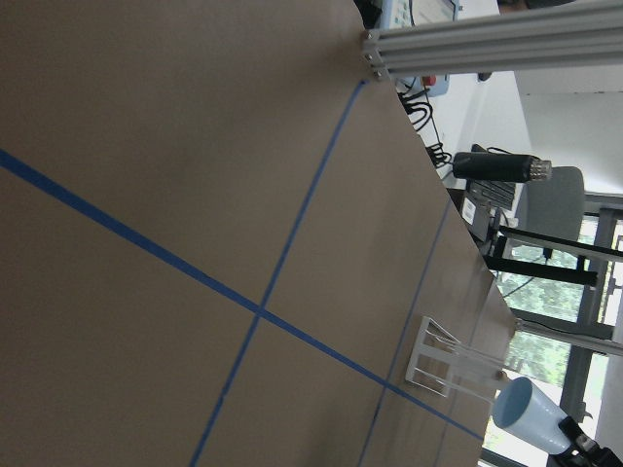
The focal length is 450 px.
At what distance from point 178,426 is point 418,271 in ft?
1.65

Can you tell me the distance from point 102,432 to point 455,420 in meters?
0.87

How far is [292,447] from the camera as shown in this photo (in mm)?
601

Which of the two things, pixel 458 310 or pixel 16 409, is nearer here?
pixel 16 409

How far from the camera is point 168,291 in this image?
42.9 centimetres

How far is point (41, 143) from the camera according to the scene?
1.088 ft

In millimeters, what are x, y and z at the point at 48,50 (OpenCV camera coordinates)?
(-191, -135, 326)

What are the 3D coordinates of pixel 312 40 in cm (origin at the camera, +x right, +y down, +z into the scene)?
(0.1, -23.0, 53.2)

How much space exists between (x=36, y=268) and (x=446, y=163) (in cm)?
94.3

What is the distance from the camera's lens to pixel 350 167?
0.62m

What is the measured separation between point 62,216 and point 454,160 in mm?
976

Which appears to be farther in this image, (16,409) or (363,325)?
(363,325)

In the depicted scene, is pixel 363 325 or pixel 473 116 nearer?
pixel 363 325

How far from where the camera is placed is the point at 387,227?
0.72 m

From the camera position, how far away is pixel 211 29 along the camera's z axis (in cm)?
42.7

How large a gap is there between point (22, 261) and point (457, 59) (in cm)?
50.6

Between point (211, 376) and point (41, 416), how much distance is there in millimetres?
166

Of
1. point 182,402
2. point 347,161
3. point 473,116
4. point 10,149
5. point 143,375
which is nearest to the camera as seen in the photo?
point 10,149

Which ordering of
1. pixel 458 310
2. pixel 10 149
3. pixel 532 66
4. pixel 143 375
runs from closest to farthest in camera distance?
pixel 10 149 → pixel 143 375 → pixel 532 66 → pixel 458 310

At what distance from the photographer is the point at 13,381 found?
337 mm

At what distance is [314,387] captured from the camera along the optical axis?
0.62 meters

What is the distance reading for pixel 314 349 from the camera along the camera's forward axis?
612 millimetres

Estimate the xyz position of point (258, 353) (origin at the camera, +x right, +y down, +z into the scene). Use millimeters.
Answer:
(-63, 138, 532)
